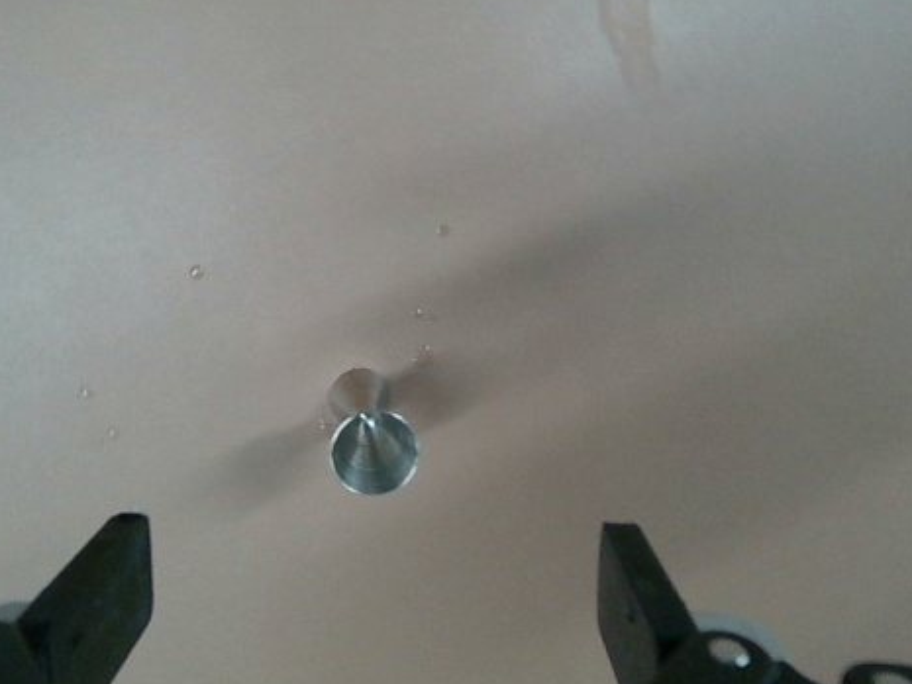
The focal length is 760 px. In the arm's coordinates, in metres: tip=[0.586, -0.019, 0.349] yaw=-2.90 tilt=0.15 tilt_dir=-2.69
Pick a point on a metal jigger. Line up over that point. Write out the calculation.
Metal jigger: pixel (375, 441)
Going straight down, the gripper lands at: (333, 336)
Error right in the image ≈ 0.020 m
Error up in the image ≈ -0.045 m
Image right, in the arm's axes = (cos(yaw), sin(yaw)) = (cos(-2.90), sin(-2.90)) = (-0.971, -0.239)
Image up, in the arm's axes = (-sin(yaw), cos(yaw)) = (0.239, -0.971)
Move = error right * image right + error up * image up = 0.020 * (-0.971, -0.239) + (-0.045) * (0.239, -0.971) = (-0.030, 0.039) m
Target = tip + move = (0.586, -0.019) + (-0.030, 0.039) = (0.556, 0.020) m
Distance to move = sqrt((-0.030)^2 + 0.039^2) = 0.049 m
Lined up before moving (within 0.02 m)? 0.049 >= 0.02, so no
